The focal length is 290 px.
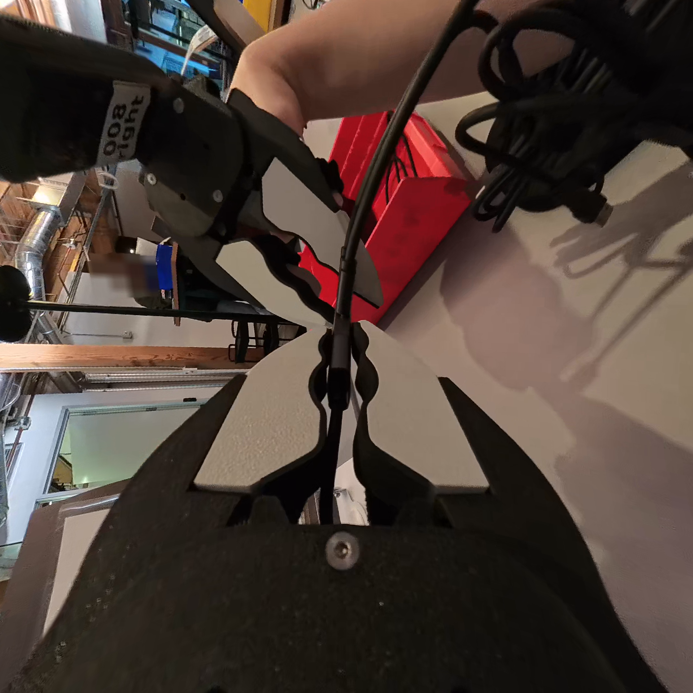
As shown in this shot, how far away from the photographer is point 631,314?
20.1 cm

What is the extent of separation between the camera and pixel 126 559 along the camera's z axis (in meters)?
0.051

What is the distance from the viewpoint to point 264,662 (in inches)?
1.50

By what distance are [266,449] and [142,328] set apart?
5.929m

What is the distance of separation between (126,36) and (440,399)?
24.629ft

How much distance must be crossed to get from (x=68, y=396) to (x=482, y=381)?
15.344ft

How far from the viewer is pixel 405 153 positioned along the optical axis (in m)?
0.423

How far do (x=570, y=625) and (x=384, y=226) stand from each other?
32.2 cm

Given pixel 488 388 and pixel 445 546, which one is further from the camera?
pixel 488 388

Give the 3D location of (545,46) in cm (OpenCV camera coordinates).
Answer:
(13.4, -20.2, 19.6)

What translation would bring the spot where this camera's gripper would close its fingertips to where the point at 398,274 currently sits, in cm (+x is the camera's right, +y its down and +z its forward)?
(7.2, -8.9, 25.0)

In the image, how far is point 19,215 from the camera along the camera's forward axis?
3.825 m

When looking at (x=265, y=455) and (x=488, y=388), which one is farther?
(x=488, y=388)

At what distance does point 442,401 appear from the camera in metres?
0.086

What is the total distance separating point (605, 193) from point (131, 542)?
12.65 inches

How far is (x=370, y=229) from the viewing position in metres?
0.468

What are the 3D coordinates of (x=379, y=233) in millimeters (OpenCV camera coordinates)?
(36, -125, 321)

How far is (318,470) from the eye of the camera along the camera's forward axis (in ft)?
0.234

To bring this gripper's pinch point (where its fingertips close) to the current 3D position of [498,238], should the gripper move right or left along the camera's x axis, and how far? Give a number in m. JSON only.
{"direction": "right", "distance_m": 0.156}

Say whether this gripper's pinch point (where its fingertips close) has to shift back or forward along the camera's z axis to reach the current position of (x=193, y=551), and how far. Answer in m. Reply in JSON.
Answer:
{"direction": "back", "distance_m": 0.095}

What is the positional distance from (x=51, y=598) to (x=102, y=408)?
4111 millimetres

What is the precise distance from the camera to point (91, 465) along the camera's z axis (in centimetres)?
359.4

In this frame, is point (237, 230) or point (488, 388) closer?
point (237, 230)

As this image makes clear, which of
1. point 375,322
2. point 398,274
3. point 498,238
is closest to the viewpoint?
point 498,238

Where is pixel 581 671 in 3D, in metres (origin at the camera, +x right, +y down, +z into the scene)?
(0.031, 0.043, 0.038)

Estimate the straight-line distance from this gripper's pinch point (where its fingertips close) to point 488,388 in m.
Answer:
0.220

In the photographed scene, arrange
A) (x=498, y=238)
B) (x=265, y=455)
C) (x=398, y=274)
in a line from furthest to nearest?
(x=398, y=274), (x=498, y=238), (x=265, y=455)
